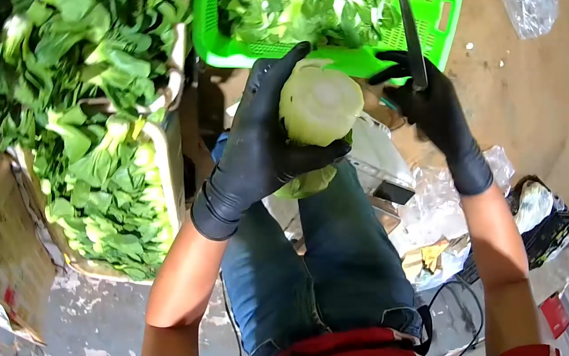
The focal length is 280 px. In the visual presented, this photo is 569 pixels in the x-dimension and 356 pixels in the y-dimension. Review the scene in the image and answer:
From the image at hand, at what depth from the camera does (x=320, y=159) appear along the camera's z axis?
0.205m

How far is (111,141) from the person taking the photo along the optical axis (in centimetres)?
45.7

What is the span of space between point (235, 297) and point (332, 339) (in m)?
0.234

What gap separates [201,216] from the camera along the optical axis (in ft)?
0.784

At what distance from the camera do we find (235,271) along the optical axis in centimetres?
52.1

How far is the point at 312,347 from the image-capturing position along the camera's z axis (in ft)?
1.113

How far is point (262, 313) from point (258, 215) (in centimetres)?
26.6

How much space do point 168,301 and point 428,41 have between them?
932mm

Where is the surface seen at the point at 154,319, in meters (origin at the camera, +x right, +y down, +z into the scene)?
(-0.152, 0.166, 0.263)

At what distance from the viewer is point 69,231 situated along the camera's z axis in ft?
2.276

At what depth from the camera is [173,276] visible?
258 millimetres

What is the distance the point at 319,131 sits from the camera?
0.180m

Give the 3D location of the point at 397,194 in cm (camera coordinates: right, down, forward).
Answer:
(40.8, 5.9, 92.8)

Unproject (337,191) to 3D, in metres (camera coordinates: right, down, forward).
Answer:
(0.108, 0.028, 0.553)

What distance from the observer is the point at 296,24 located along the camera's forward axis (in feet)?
2.300

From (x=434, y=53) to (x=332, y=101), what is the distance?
0.694m
